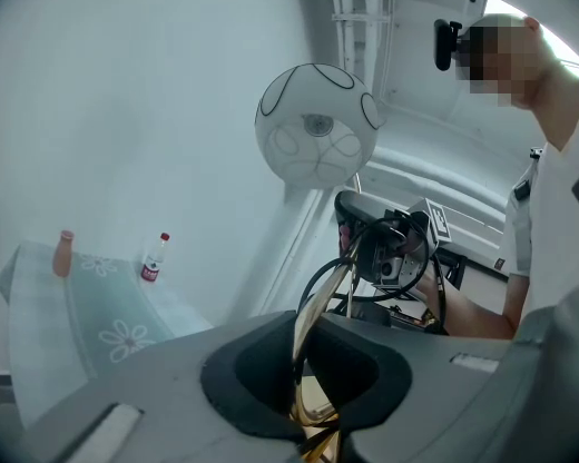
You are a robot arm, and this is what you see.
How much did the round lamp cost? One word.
Unknown

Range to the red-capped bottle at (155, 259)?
0.53 metres, roughly.

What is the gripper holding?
Nothing that can be seen

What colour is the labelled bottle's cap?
Red

